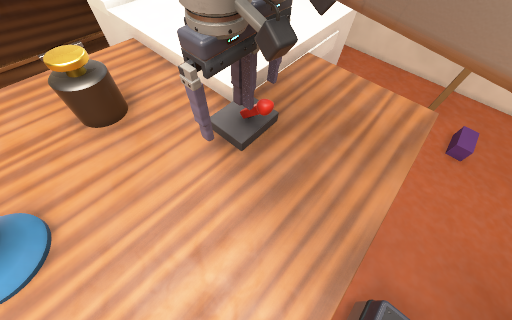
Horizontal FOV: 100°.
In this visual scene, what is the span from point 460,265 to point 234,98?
1437 mm

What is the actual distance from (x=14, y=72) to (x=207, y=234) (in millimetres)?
1104

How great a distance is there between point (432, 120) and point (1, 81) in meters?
1.419

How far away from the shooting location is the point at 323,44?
656 mm

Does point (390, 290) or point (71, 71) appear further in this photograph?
point (390, 290)

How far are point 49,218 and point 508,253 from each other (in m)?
1.865

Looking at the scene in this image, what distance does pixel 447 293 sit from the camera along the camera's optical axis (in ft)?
3.329

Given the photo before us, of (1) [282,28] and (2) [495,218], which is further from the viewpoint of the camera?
(2) [495,218]

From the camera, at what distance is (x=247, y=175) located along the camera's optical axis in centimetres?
37.4

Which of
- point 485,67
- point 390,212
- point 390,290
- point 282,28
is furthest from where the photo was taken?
point 390,212

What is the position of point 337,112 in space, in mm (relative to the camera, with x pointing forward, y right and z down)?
(476, 179, -105)

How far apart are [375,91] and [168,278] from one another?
0.570 m

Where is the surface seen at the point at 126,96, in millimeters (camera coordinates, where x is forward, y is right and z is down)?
(470, -282, -138)

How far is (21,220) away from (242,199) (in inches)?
11.89

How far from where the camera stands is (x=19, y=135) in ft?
1.305

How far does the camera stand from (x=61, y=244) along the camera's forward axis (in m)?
0.298

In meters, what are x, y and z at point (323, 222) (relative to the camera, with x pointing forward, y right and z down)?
(0.334, 0.104, 0.097)

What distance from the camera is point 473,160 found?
1.475 metres

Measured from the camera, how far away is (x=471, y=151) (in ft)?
4.551

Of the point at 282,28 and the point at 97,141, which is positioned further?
the point at 97,141

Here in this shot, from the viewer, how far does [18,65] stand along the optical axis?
0.820 metres

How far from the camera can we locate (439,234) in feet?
3.846

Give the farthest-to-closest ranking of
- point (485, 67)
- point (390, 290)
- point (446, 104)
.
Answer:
point (446, 104)
point (390, 290)
point (485, 67)
